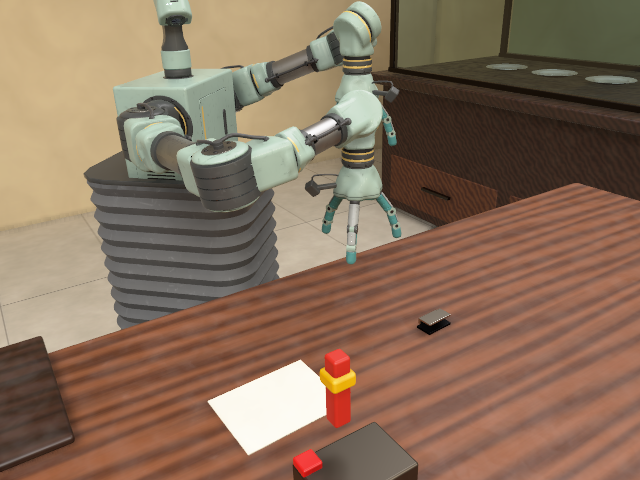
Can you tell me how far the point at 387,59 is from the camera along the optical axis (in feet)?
16.52

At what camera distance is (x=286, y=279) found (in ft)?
4.14

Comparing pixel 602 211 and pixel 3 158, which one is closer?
pixel 602 211

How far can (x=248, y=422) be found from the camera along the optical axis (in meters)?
0.85

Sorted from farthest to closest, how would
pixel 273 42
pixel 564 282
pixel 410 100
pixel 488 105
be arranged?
pixel 273 42 → pixel 410 100 → pixel 488 105 → pixel 564 282

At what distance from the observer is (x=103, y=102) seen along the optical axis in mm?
3853

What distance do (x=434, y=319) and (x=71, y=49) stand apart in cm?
347.4

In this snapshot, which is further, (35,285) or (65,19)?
(65,19)

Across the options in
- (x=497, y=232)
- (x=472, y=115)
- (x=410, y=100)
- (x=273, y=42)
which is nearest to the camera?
(x=497, y=232)

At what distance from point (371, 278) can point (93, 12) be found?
327.5cm

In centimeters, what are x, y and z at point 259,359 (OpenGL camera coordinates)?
(-10.9, -21.5, -99.5)

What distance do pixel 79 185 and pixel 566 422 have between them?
3.82m

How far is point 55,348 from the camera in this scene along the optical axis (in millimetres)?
2518

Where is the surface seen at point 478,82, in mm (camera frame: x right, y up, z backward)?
(863, 858, -3013)

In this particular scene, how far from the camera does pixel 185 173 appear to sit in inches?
34.10

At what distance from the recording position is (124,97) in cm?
117.9

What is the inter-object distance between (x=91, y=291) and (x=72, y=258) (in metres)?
0.49

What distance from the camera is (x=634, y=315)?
3.563ft

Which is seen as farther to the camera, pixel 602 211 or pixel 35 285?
pixel 35 285

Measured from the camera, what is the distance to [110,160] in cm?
138.9

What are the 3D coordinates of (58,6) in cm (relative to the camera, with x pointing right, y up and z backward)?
(-166.1, 148.3, -351.4)

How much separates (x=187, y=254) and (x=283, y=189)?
10.186ft

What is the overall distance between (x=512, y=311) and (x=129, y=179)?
0.87m
